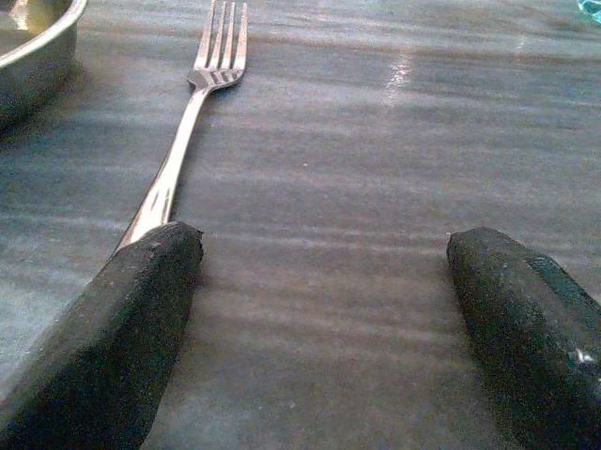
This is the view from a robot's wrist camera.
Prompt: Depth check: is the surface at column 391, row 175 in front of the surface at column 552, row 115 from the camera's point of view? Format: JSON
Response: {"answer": true}

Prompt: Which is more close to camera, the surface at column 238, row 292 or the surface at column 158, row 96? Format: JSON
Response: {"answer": "surface at column 238, row 292"}

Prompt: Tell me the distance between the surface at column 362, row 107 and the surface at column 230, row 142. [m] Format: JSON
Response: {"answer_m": 0.053}

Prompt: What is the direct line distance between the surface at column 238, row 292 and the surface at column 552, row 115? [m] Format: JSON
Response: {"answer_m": 0.138}

